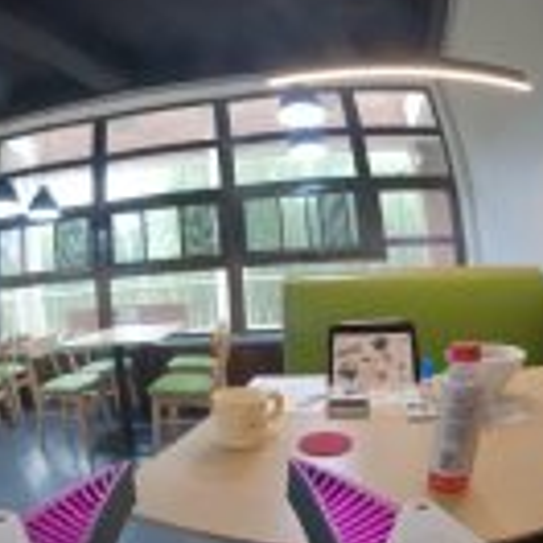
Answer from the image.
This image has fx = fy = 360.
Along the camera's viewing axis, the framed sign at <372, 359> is 0.86 metres out.
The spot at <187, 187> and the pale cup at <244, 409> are 2.65 metres apart.
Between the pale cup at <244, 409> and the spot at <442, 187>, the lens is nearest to the pale cup at <244, 409>.
